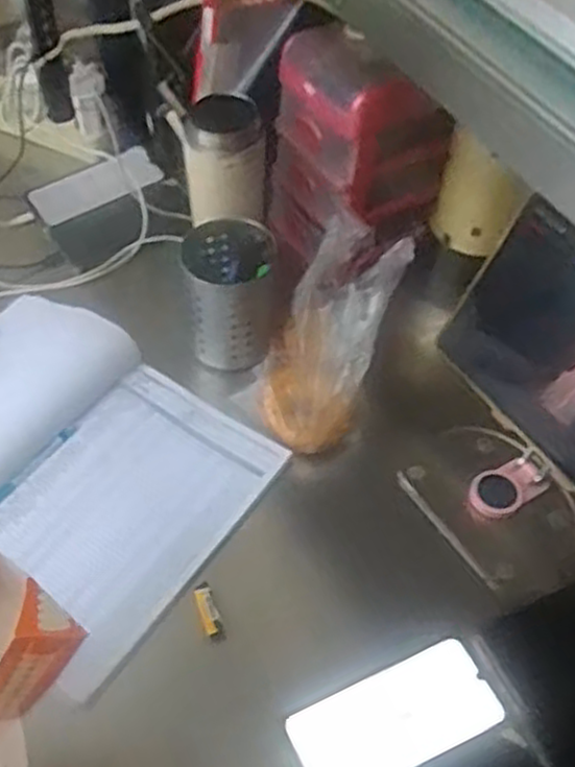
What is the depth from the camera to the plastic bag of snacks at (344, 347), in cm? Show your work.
Edge pixels: (369, 228), (288, 447)
Actual size parallel to the image plane ≈ 22.6 cm
Apparent size = √((369 − 288)² + (447 − 228)²) = 233 px
Focal length ≈ 780 px
Depth = focal length × actual size ÷ apparent size = 780 × 22.6 ÷ 233 = 75.7 cm
